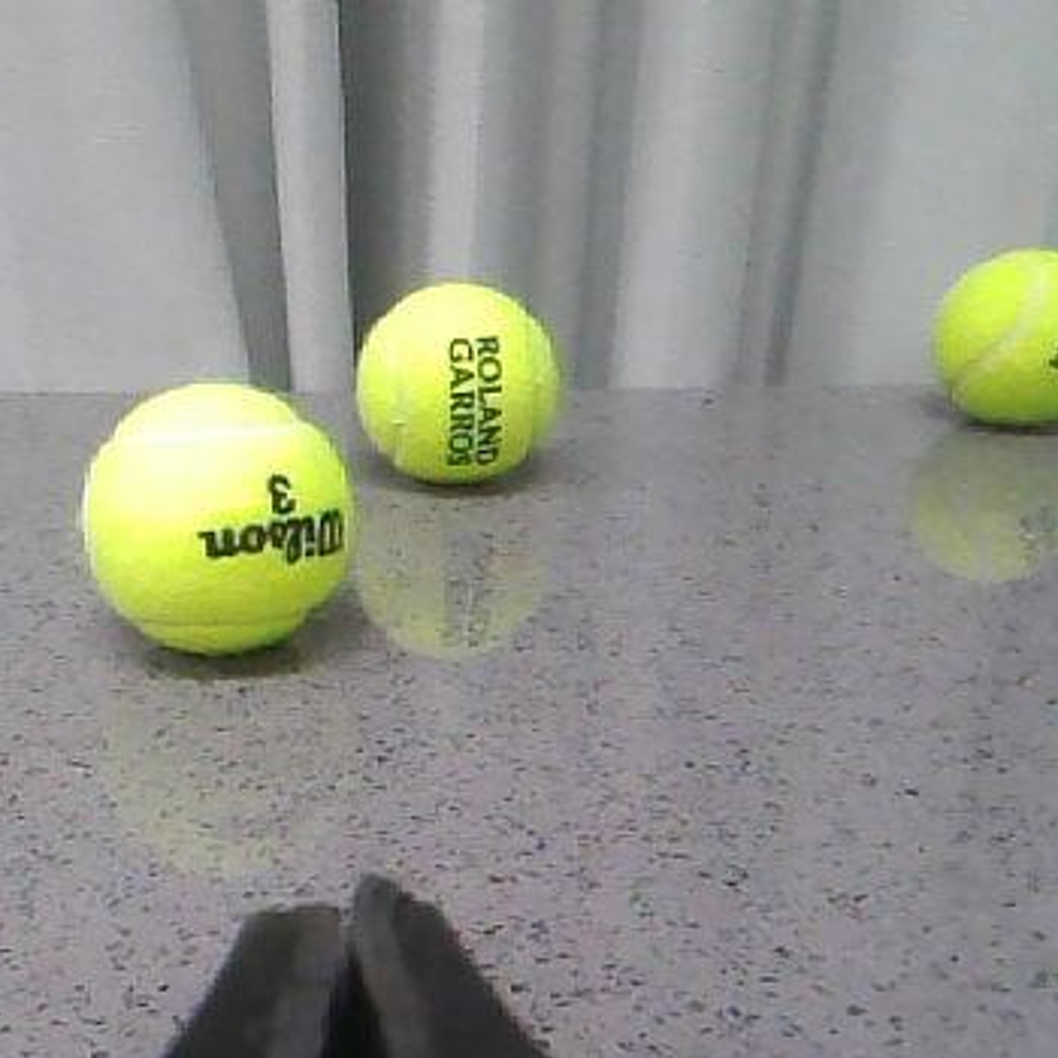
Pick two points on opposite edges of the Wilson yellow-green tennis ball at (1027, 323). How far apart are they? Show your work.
Real span ≈ 6.4 cm
Edge pixels: (1027, 249), (1027, 424)
Apparent span = 424 − 249 = 175 px
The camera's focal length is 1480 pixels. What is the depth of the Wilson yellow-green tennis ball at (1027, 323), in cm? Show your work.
Distance from the camera = focal length × real span / apparent span = 1480 × 6.4 / 175 = 54.1 cm
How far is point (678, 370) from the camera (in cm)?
64.2
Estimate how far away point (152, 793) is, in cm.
31.8
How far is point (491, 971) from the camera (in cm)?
25.7
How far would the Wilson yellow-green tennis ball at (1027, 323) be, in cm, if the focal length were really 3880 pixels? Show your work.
Distance from the camera = focal length × real span / apparent span = 3880 × 6.4 / 175 = 141.9 cm
